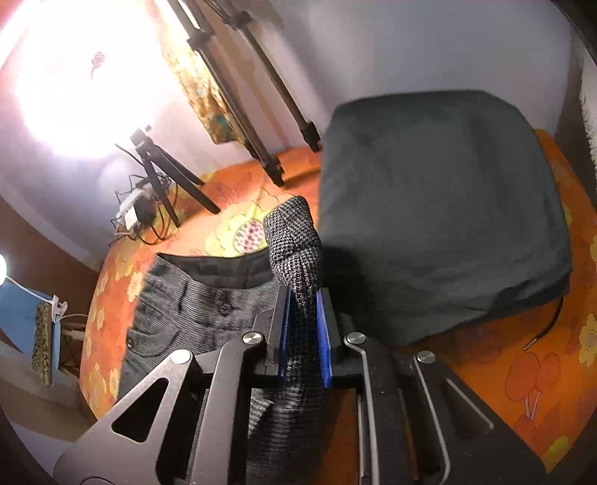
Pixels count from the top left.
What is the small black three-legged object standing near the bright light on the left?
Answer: A mini tripod
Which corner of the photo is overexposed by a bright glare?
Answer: The upper left
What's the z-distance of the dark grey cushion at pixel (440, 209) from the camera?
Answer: roughly 16.5 centimeters
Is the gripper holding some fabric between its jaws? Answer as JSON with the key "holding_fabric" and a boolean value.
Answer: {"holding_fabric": true}
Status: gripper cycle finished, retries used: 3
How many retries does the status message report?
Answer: 3 retries
